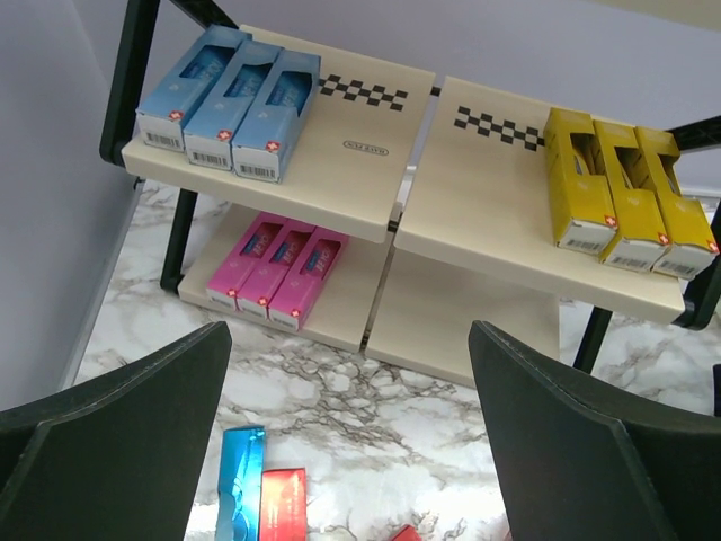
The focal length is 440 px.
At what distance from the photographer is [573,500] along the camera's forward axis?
0.242 ft

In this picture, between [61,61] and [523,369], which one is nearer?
[523,369]

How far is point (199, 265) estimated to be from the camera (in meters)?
0.545

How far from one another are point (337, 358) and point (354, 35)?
416 millimetres

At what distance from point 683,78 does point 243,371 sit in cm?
73.0

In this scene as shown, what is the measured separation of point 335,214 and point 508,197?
15.5 centimetres

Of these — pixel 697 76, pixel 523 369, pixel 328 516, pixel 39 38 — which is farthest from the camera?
pixel 697 76

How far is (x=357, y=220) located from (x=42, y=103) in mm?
388

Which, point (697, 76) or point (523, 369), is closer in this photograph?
point (523, 369)

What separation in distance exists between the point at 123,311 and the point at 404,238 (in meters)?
0.379

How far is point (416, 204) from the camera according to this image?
365mm

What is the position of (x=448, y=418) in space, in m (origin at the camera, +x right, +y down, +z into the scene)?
(0.097, 0.163, 0.502)

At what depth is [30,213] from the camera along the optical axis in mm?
453

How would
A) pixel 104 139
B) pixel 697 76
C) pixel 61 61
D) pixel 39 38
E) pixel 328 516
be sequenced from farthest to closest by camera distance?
pixel 697 76 → pixel 61 61 → pixel 39 38 → pixel 328 516 → pixel 104 139

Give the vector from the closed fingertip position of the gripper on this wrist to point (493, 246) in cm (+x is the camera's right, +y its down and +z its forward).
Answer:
(10.9, -4.2, 19.8)

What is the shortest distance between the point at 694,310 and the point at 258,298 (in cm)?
40.5

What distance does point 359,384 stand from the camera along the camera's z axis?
51.3 centimetres

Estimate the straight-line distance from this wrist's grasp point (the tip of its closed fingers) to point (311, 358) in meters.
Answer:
0.388

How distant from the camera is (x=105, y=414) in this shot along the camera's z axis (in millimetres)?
82

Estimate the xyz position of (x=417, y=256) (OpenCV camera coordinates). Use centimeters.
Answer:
(7.3, -2.6, 59.8)

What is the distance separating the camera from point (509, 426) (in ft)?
0.343

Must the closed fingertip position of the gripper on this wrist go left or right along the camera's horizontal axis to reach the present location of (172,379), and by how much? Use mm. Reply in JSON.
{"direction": "left", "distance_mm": 41}

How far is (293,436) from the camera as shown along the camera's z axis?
47.2 cm

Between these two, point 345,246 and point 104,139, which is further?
point 345,246

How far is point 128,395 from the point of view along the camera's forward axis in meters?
0.090

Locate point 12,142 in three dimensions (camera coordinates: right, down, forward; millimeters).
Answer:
(-340, -129, 424)

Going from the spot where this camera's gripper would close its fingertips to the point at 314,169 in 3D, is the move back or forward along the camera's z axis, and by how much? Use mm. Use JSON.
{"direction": "forward", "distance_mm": 227}
